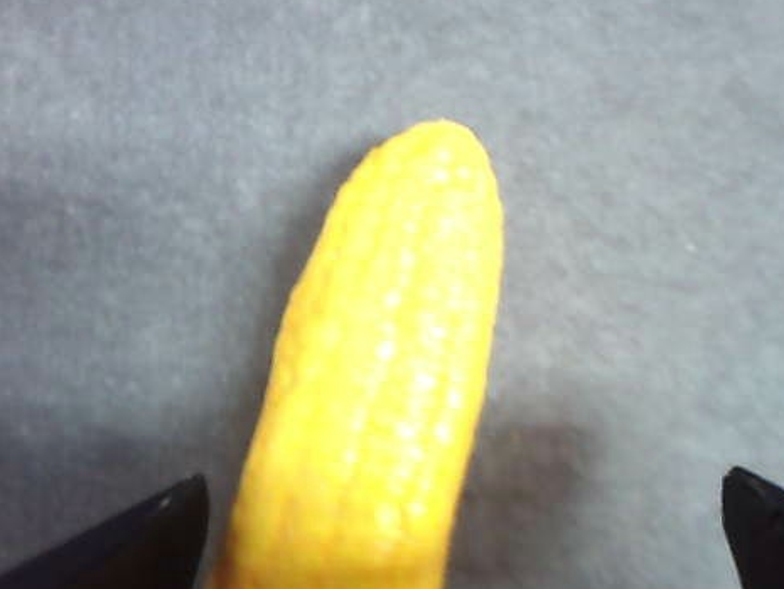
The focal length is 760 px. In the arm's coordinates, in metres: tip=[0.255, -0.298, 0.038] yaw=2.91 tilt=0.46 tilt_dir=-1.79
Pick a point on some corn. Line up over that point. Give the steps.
Corn: at (373, 461)
Spot straight below the gripper: (467, 496)
Offset right in the image ≈ -0.016 m
Offset up in the image ≈ 0.007 m
Image right, in the arm's axes = (cos(yaw), sin(yaw)) = (cos(2.91), sin(2.91)) = (-0.973, 0.230)
Image up, in the arm's axes = (-sin(yaw), cos(yaw)) = (-0.230, -0.973)
Move = offset right * image right + offset up * image up = -0.016 * (-0.973, 0.230) + 0.007 * (-0.230, -0.973) = (0.014, -0.010) m
Goal = tip + move = (0.255, -0.298) + (0.014, -0.010) = (0.269, -0.308) m
Distance to move = sqrt(0.014^2 + (-0.010)^2) = 0.017 m
Lined up to begin with (within 0.02 m)? 0.017 < 0.02, so yes
